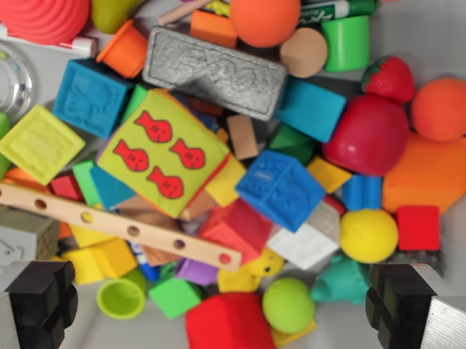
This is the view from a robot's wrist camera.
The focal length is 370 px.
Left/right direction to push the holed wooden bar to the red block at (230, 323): right.
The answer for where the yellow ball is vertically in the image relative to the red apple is down.
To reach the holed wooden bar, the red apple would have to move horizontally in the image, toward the left.
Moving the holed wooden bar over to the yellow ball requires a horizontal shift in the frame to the right.
